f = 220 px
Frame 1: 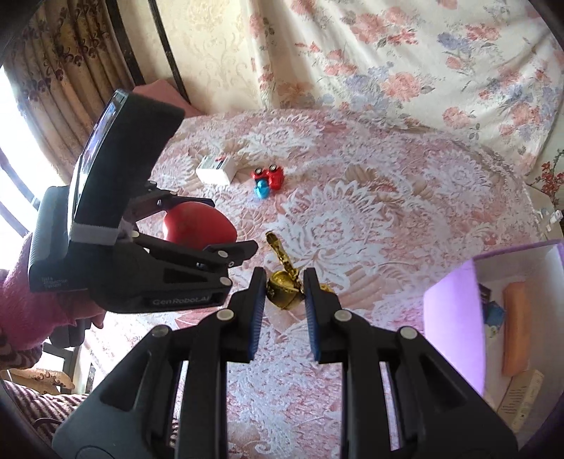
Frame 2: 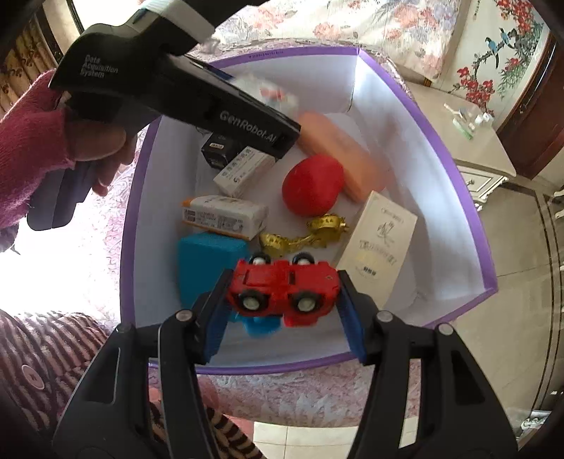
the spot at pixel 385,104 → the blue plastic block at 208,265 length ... 23.6 centimetres
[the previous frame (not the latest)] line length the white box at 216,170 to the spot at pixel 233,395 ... 36.0 centimetres
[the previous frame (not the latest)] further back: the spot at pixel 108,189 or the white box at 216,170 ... the white box at 216,170
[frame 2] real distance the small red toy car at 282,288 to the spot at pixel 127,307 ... 10.1 centimetres
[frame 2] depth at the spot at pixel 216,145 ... 23.4 centimetres
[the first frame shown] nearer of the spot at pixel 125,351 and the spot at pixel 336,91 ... the spot at pixel 125,351
